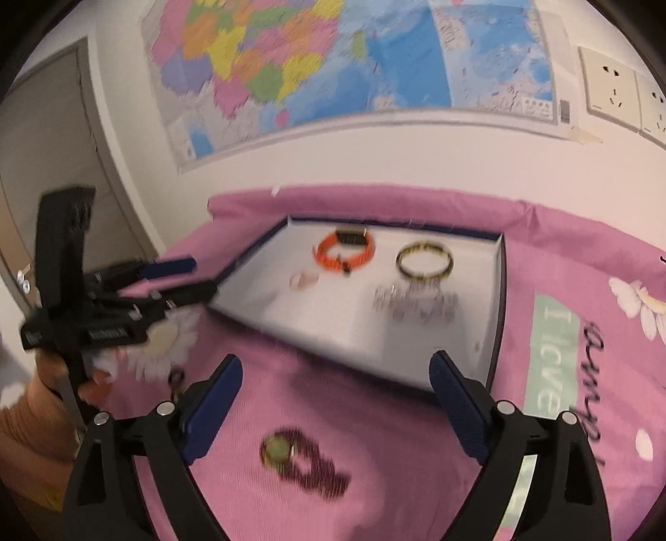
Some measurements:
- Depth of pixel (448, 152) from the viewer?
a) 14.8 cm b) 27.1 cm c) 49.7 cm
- b
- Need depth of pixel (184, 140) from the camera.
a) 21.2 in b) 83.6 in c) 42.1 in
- a
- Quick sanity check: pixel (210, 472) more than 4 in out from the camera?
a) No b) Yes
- b
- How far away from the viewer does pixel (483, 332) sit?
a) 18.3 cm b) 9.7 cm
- a
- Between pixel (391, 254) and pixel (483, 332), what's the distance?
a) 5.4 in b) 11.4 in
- a
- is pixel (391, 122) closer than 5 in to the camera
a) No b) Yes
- a
